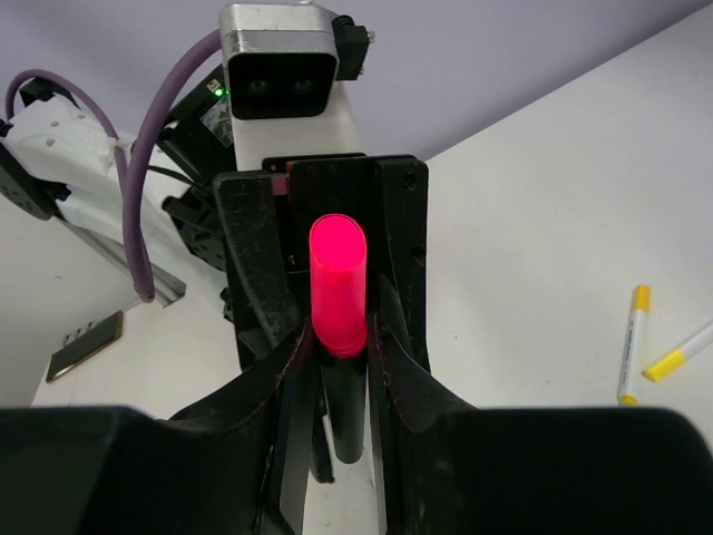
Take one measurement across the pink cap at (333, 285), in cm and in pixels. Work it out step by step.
Actual size ≈ 1.5 cm
Endpoints: (311, 285), (365, 285)
Size in pixels = 365 − 311 = 54 px
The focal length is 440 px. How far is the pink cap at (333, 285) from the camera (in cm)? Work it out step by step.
Depth = focal length × actual size / size in pixels = 440 × 1.5 / 54 = 12.2 cm
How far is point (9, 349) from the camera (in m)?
0.814
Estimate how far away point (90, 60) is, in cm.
52.8
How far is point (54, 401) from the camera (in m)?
0.731
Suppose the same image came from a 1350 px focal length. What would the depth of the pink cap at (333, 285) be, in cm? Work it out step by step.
Depth = focal length × actual size / size in pixels = 1350 × 1.5 / 54 = 37.5 cm
